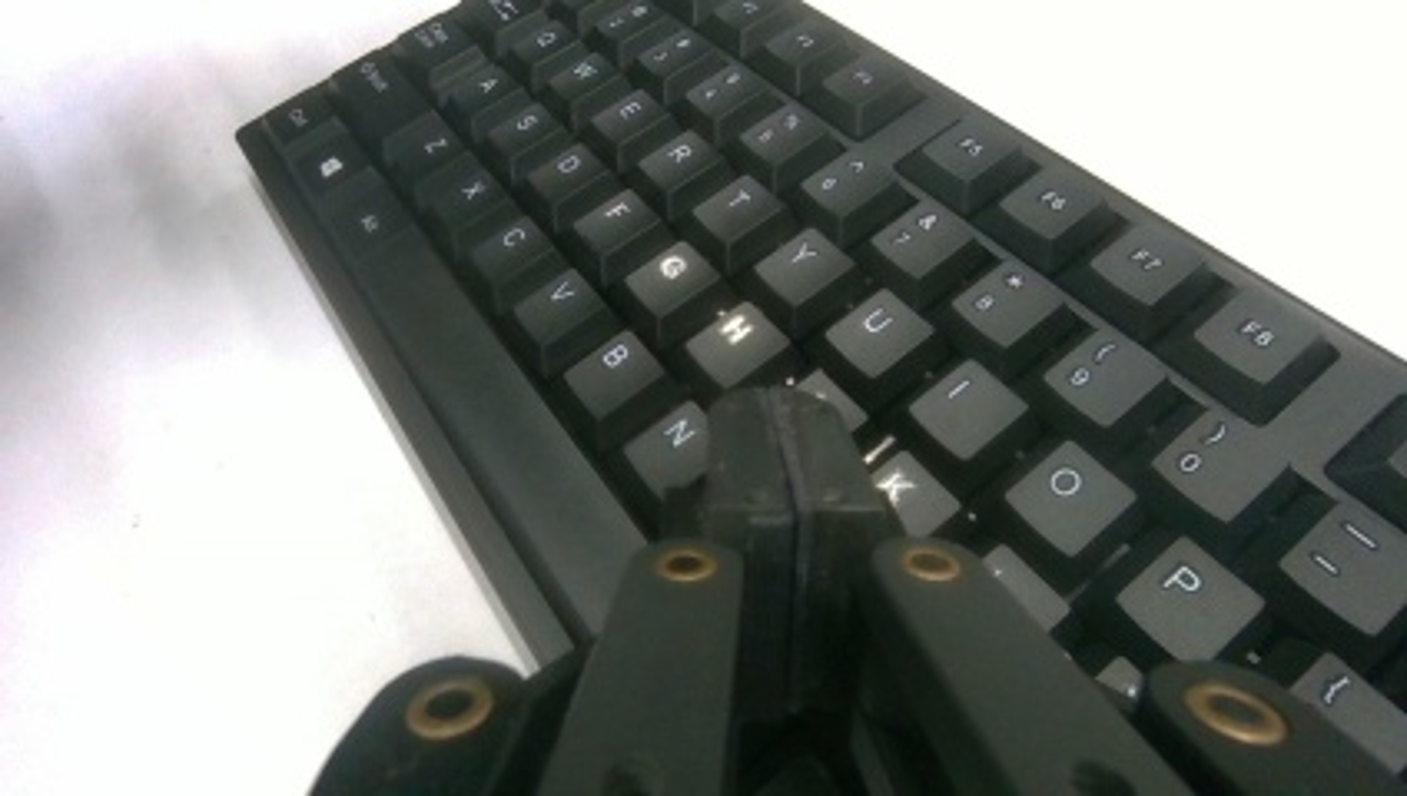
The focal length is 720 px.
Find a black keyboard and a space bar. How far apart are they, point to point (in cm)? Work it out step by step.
Black keyboard: at (638, 207), depth ≈ 14.0 cm
Space bar: at (572, 535), depth ≈ 11.1 cm
Gap in the image plane ≈ 5.9 cm
Depth gap = 14.0 - 11.1 = 2.9 cm
Straight-line distance = √(gap in the image plane² + depth gap²) = √(5.9² + 2.9²) = 6.6 cm
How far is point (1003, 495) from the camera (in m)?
0.102
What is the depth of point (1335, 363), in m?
0.107
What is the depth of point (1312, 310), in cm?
11.1
